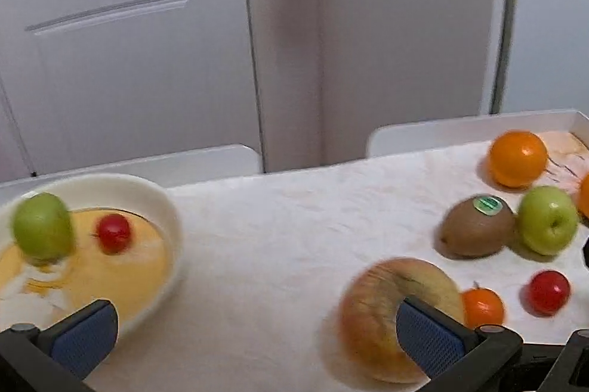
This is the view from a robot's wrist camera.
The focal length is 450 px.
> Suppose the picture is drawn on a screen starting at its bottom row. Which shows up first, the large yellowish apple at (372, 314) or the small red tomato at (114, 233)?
the large yellowish apple
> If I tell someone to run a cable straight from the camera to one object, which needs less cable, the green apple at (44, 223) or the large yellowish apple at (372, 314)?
the large yellowish apple
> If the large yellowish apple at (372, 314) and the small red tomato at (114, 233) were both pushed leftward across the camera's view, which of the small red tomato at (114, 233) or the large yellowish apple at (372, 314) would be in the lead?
the small red tomato
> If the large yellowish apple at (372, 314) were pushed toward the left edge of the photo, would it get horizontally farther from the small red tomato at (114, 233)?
no
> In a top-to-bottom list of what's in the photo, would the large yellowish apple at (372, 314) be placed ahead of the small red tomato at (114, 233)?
no
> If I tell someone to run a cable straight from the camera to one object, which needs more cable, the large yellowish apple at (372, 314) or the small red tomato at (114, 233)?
the small red tomato
